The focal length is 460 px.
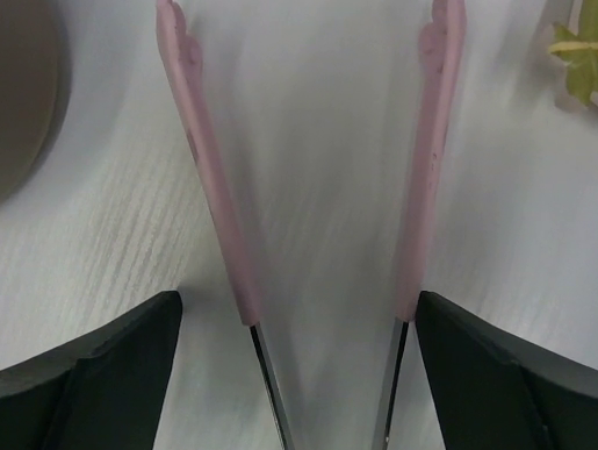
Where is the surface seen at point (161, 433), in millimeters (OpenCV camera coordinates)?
(-47, 72, 153)

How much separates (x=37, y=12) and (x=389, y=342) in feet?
0.481

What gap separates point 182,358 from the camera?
6.00 inches

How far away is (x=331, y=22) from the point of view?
14.8cm

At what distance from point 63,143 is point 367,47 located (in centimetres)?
10.4

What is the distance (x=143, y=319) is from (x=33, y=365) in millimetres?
33

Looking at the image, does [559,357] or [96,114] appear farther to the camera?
[96,114]

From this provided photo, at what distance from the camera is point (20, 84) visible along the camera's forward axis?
0.409 feet

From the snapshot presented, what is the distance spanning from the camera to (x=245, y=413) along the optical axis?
0.500 ft

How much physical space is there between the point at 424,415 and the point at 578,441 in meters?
0.095

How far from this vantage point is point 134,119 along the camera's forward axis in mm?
150

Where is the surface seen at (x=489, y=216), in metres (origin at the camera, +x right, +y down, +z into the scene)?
(0.063, -0.003, 0.149)

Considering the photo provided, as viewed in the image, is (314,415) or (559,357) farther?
(314,415)

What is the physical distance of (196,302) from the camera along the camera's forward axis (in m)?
0.152

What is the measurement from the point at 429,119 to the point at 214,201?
7.4 centimetres

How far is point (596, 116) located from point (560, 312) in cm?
6.5

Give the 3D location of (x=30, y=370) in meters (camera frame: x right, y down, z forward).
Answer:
(-0.051, 0.027, 0.084)

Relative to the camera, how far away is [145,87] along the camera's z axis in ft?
0.492

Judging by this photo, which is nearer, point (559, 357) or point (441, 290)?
point (559, 357)

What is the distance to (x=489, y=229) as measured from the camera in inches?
5.86

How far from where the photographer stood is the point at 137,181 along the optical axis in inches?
5.94
